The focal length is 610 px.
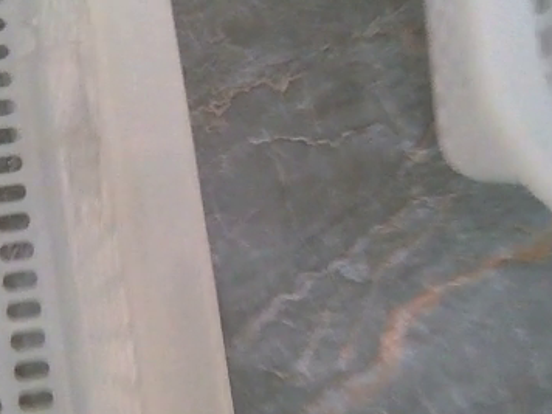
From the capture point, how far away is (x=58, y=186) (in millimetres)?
191

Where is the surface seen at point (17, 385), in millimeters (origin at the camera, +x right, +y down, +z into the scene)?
(-80, 55, 178)

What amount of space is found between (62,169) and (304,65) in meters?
0.090

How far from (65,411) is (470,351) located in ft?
0.448

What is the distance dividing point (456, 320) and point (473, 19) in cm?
12.4

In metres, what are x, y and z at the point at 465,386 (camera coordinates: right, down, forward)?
(0.065, 0.062, 0.209)

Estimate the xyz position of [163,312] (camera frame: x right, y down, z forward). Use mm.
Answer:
(-18, 17, 96)

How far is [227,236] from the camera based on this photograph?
0.204 m

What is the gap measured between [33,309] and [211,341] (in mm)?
111

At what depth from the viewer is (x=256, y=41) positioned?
0.219 meters

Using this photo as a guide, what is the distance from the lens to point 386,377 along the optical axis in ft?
0.672

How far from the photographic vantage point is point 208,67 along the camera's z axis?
0.702 feet

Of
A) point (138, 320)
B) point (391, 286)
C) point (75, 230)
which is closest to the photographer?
point (138, 320)

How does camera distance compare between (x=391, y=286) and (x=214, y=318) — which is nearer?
(x=214, y=318)

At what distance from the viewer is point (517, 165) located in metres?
0.112

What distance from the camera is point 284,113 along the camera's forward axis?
0.707 ft

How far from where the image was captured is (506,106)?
111mm

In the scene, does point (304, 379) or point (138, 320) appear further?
point (304, 379)

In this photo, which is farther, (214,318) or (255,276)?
(255,276)

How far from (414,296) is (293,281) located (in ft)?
0.139

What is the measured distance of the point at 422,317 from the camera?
0.691ft

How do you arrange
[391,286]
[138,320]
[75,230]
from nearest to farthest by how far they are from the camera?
[138,320] < [75,230] < [391,286]

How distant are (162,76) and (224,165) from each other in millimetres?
107
